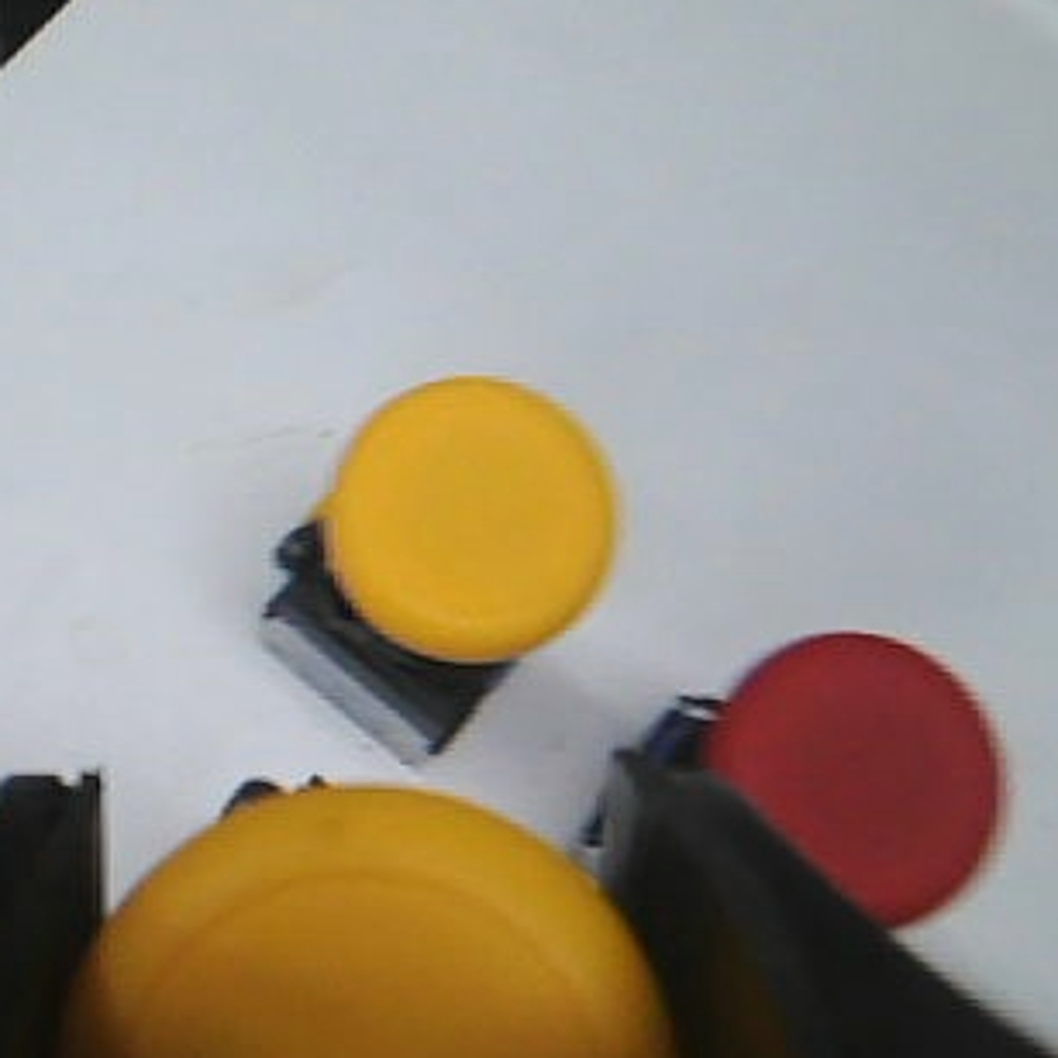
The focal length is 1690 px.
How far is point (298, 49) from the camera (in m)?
0.318
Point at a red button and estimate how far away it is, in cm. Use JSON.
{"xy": [852, 739], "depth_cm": 21.2}
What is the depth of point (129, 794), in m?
0.274
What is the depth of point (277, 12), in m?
0.320
